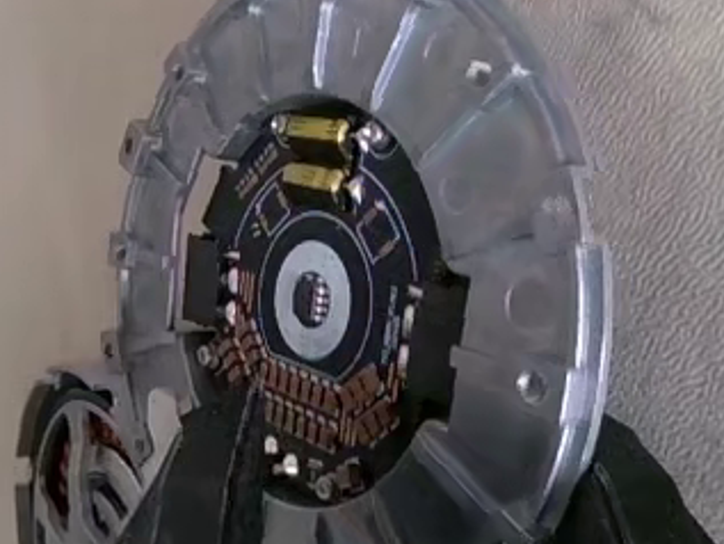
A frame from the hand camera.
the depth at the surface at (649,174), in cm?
roughly 11.3 cm
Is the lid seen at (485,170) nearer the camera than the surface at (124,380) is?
yes
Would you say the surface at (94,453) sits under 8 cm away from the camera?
no
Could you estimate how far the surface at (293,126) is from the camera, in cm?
roughly 11.1 cm
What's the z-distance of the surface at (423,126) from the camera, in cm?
roughly 9.2 cm
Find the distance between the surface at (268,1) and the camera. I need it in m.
roughly 0.108 m
